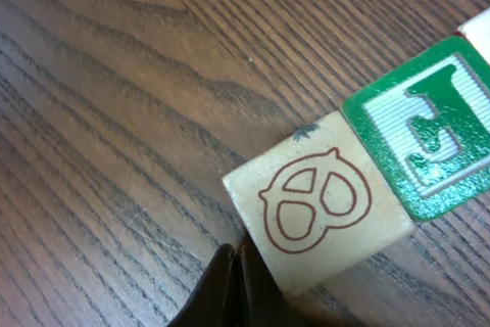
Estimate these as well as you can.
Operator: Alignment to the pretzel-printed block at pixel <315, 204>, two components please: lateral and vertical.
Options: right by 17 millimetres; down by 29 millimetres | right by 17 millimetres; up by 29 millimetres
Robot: right by 17 millimetres; up by 29 millimetres
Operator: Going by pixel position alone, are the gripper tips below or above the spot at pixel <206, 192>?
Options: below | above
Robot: below
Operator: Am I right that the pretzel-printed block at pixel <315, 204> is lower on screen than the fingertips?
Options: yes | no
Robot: no
